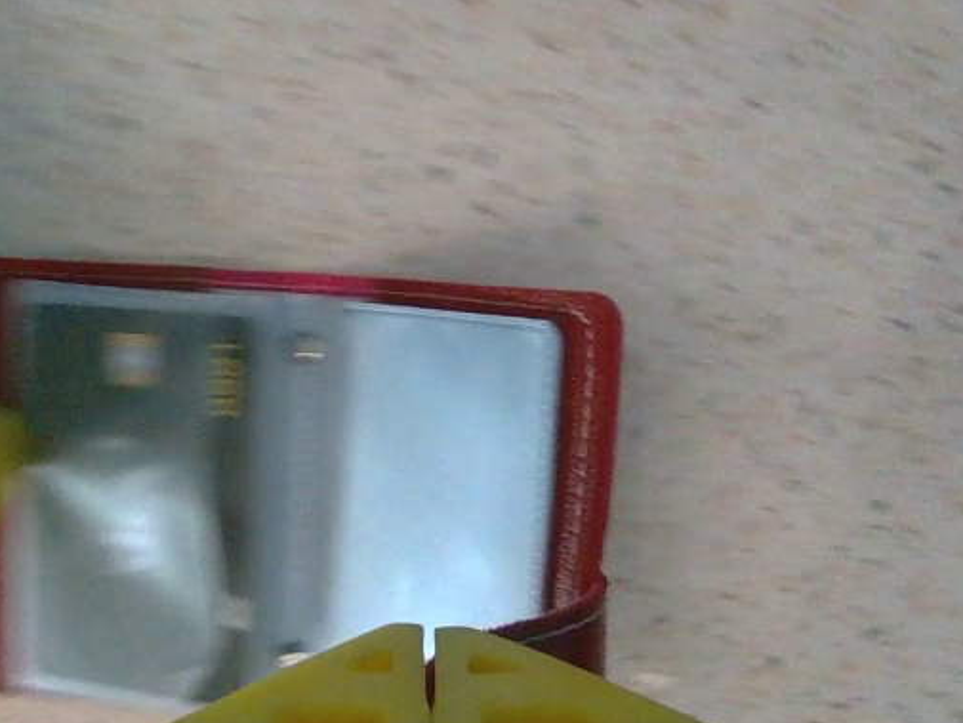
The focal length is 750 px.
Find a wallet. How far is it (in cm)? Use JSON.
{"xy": [286, 464], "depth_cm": 15.9}
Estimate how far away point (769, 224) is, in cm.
14.7
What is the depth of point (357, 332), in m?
0.155
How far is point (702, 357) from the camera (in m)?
0.153
